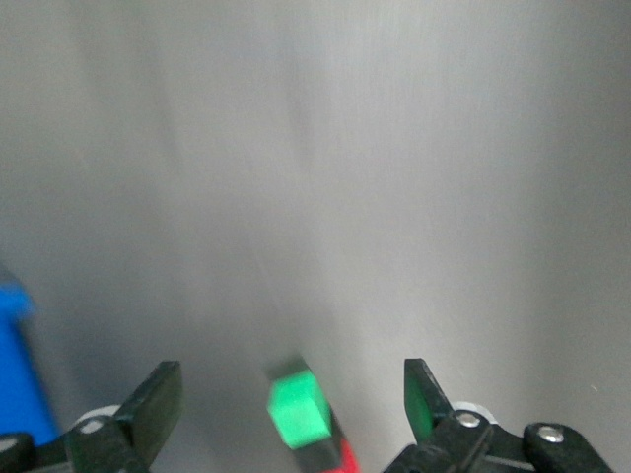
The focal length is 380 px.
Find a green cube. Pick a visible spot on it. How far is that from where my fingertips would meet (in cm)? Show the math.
Where the fingertips would meet: pixel (294, 385), depth ≈ 16.4 cm
Green cube: pixel (299, 409), depth ≈ 27.8 cm
Ahead = object depth - fingertip depth = 27.8 - 16.4 = 11.4 cm
Right of the fingertips ≈ -0.4 cm
Down from the fingertips ≈ 6.1 cm
Distance = √(ahead² + right² + down²) = √(11.4² + (-0.4)² + 6.1²) = 12.9 cm
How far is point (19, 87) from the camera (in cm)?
26.5
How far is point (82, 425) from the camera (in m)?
0.105
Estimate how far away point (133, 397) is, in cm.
12.1
